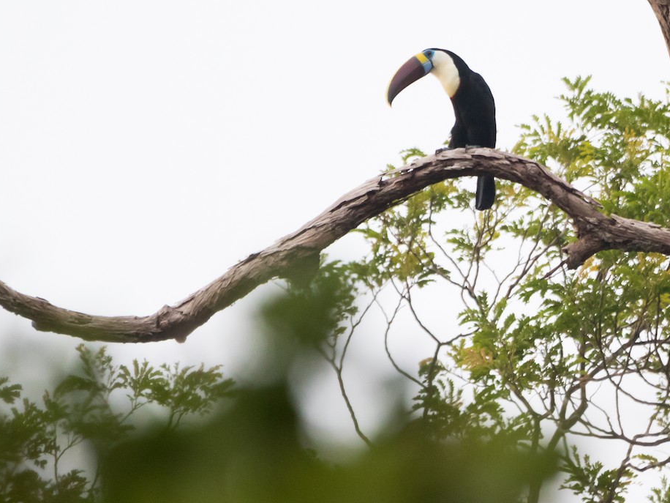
Relative to the camera, the toucan sits at a depth of 3.67 m.
